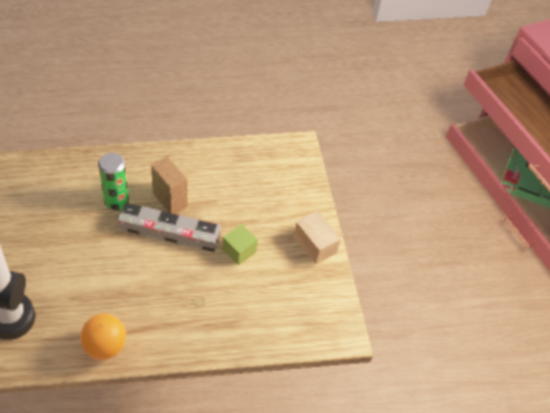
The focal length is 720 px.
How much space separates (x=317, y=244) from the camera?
1.418m

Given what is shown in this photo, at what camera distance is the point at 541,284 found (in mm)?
2261

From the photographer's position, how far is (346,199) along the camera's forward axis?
7.815 ft

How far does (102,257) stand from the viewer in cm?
141.6

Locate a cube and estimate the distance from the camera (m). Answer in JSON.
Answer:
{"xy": [240, 244], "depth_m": 1.407}

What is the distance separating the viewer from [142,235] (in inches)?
57.26

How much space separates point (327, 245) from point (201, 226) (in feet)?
0.825

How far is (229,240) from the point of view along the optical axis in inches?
55.48

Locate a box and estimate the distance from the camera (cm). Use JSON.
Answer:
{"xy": [168, 227], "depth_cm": 142.7}

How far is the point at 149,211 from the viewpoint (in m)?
1.446

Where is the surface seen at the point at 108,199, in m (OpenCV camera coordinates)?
(-0.345, -0.013, 1.453)

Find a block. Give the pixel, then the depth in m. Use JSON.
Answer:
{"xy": [317, 237], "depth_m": 1.427}

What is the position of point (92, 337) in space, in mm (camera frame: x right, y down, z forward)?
(-321, 229, 1239)

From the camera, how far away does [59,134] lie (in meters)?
2.435

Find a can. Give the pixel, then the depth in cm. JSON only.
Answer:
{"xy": [113, 182], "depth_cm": 140.1}
